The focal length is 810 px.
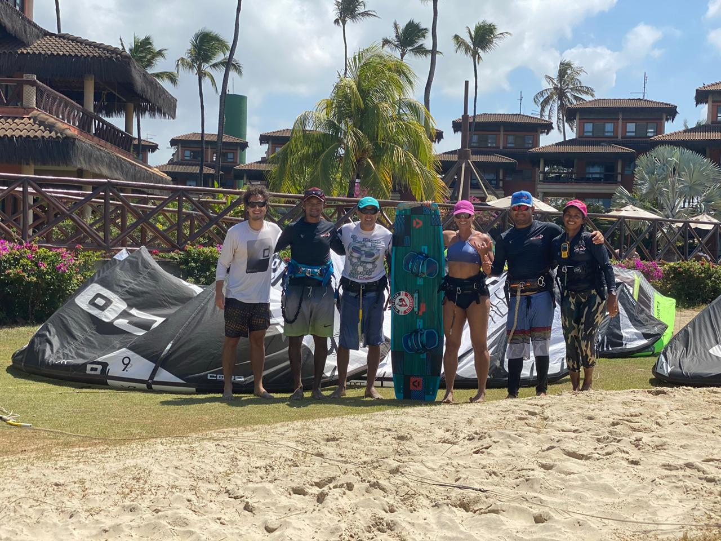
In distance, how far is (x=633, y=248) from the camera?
19.9 meters

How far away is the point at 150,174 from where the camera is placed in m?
23.7

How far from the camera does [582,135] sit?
57875 mm

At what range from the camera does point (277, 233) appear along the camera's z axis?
6.71 metres

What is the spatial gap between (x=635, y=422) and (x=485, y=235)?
79.5 inches

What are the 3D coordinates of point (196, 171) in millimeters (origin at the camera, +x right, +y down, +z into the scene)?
(-12543, -7594, 61594)

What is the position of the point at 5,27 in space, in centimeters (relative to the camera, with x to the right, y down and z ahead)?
(-923, -632, 2095)

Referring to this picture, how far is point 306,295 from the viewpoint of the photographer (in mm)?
6520

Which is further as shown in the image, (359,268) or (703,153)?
(703,153)

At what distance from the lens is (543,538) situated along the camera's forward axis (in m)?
3.50

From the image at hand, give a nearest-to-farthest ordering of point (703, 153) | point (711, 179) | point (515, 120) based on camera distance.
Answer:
point (711, 179), point (703, 153), point (515, 120)

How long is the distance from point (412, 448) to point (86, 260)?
7.51 m

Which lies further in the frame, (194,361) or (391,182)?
(391,182)

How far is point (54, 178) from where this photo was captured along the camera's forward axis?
1116 cm

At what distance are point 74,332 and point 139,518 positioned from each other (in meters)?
4.46

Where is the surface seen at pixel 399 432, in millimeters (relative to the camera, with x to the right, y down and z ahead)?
(236, 990, 4930)

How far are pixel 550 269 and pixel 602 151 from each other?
4680 centimetres

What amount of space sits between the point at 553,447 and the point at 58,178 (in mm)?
8731

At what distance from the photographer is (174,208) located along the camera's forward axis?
15.6 metres

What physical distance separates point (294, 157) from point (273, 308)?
13.9 metres

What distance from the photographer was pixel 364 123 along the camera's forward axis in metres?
21.2

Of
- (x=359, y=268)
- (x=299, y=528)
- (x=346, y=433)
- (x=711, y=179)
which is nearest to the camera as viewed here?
(x=299, y=528)
